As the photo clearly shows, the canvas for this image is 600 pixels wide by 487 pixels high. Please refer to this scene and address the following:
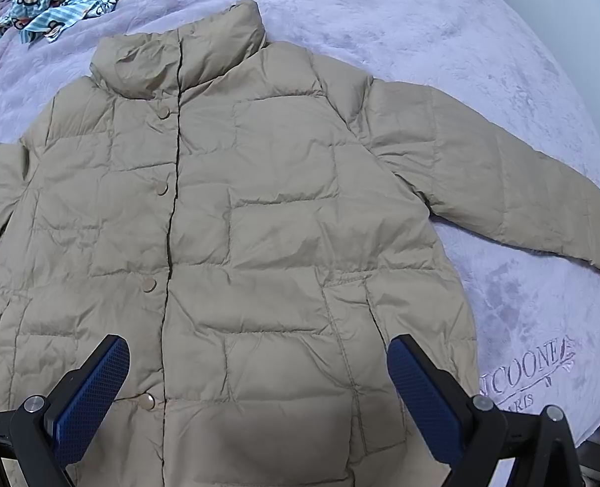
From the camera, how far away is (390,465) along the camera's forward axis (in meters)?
0.192

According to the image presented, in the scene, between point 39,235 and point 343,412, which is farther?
point 39,235

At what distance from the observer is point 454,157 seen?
0.951ft

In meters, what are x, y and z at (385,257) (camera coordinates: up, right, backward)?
(-0.012, 0.077, -0.266)

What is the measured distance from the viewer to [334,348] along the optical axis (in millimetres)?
233

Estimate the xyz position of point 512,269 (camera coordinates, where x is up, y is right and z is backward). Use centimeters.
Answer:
(-2.6, 24.1, -28.3)

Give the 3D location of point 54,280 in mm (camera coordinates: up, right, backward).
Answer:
(-37, -254, -244)

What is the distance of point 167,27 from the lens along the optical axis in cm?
37.2

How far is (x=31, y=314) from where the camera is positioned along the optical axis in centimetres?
22.3

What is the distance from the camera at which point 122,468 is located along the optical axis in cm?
17.4

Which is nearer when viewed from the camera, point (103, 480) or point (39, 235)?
point (103, 480)

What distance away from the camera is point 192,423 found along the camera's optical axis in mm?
201

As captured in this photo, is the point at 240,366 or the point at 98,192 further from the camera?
the point at 98,192

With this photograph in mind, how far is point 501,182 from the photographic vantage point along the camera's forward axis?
0.294 m

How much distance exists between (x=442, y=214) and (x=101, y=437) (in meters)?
0.381

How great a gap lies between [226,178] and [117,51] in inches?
9.57

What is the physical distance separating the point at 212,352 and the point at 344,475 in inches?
5.85

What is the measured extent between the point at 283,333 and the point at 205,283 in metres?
0.080

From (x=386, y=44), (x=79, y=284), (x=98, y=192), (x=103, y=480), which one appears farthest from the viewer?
(x=386, y=44)

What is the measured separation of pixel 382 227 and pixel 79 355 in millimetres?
297

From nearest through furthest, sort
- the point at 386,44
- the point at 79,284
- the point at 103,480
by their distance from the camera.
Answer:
the point at 103,480 < the point at 79,284 < the point at 386,44

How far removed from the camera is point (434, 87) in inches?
13.71

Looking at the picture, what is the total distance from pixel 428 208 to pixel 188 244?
236 mm
